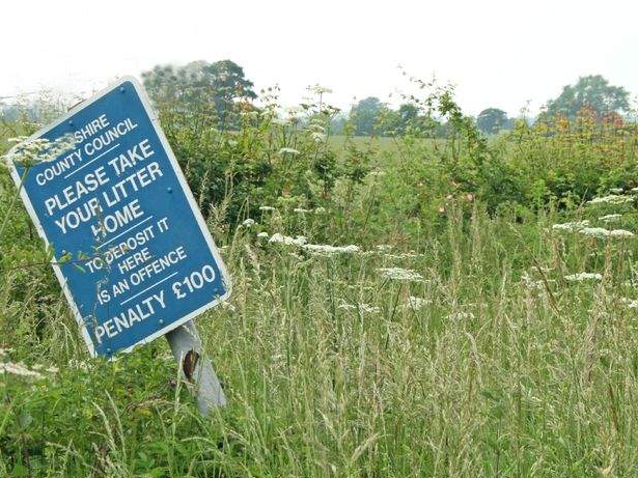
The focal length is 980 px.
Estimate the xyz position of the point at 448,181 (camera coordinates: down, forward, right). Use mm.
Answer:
(-506, 8702, 1149)

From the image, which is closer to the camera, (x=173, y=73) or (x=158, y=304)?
(x=158, y=304)

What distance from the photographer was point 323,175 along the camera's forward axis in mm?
8042

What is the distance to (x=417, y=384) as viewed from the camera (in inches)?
115

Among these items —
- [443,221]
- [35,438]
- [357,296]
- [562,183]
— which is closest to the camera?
[35,438]

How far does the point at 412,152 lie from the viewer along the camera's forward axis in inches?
395

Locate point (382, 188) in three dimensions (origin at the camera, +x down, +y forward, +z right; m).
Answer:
(-0.43, 8.36, 0.54)

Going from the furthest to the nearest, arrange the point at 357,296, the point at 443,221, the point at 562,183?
the point at 562,183 → the point at 443,221 → the point at 357,296

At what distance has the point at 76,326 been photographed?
460cm

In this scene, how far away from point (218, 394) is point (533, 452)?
1156mm

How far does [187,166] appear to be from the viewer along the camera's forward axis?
24.6ft

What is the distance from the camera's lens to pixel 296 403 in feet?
9.62

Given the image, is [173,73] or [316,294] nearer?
[316,294]

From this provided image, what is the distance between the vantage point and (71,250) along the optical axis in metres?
3.73

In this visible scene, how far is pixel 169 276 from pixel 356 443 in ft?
3.72

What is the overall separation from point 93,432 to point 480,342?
5.25 feet

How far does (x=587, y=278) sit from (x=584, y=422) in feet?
8.43

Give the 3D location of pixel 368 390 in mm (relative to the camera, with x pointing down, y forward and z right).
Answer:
(454, 2956, 149)

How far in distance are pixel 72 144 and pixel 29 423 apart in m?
0.98

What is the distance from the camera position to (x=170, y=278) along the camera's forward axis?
144 inches

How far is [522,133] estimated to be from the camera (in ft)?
37.1

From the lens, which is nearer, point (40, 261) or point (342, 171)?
point (40, 261)

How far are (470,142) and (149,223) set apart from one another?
6267mm
